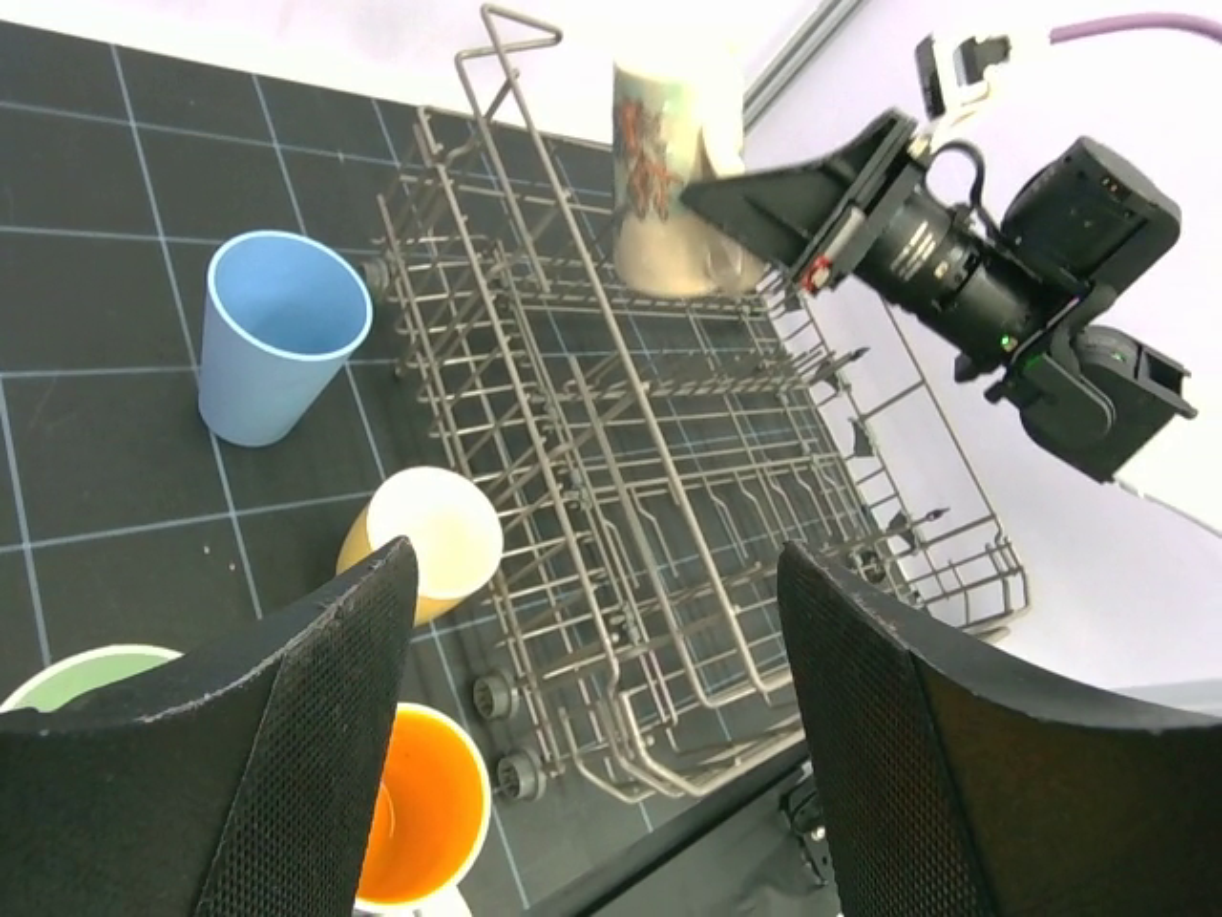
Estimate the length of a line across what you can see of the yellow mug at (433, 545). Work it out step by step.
Actual size ≈ 7.8 cm
Edge pixels: (368, 504), (487, 580)
Size in the image = √((487 − 368)² + (580 − 504)²) = 141 px
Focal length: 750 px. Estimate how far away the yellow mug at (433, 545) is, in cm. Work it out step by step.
Distance = focal length × actual size / size in the image = 750 × 7.8 / 141 = 41.5 cm
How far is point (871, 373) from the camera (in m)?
0.93
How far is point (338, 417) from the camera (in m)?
0.54
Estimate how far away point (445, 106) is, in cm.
77.6
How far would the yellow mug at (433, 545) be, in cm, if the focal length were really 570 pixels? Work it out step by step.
Distance = focal length × actual size / size in the image = 570 × 7.8 / 141 = 31.5 cm
